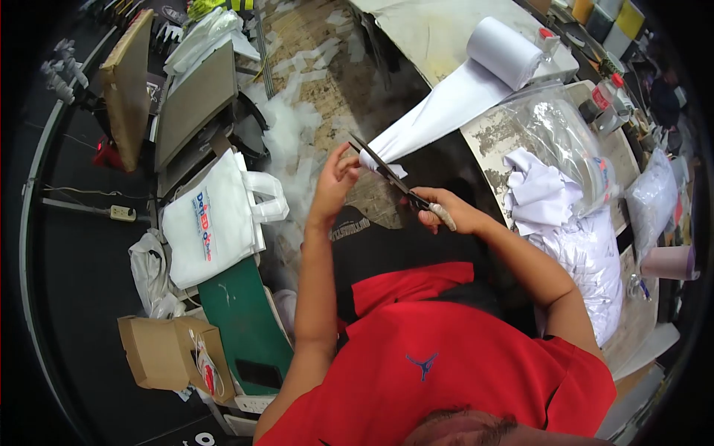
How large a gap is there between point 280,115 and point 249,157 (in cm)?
48.2

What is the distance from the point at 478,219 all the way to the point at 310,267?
29.6 cm

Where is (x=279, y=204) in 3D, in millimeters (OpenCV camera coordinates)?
(-221, -37, 621)

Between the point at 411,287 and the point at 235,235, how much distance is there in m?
0.437

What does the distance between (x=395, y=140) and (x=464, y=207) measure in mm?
166

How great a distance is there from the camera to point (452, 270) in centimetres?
46.8

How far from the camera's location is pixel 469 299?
1.412ft

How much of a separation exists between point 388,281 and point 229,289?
1.475 ft

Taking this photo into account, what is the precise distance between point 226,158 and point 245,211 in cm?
17.6

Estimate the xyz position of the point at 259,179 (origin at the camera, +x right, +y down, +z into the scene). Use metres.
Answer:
(-0.280, -0.109, 0.603)

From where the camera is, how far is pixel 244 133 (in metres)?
1.576

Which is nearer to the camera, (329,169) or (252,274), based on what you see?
(329,169)

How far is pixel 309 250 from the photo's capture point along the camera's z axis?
394 millimetres

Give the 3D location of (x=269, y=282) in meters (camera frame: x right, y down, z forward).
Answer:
(-0.576, 0.423, 1.386)

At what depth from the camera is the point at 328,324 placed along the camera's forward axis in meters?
0.365

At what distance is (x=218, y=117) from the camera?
26.29 inches

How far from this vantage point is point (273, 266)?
4.531 ft

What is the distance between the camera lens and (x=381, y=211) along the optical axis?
1244 millimetres

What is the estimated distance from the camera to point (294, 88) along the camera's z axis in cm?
154.5
